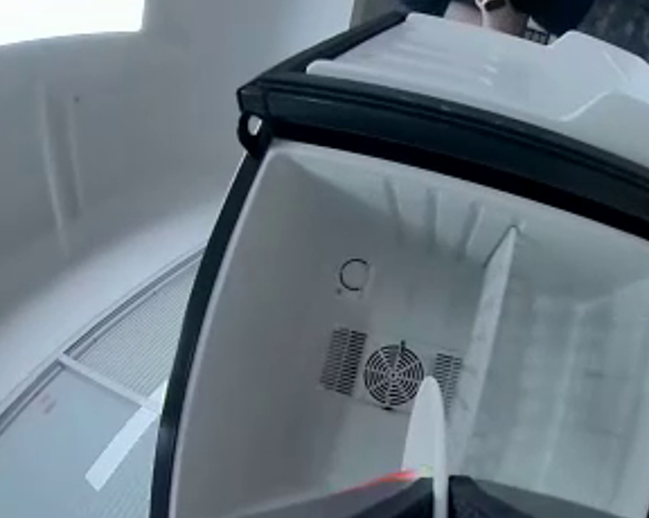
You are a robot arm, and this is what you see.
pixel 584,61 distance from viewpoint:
359 mm
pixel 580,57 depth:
368 mm
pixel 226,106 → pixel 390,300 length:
2936 mm
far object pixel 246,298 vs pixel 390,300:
Pixel 390,300
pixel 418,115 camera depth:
257 mm
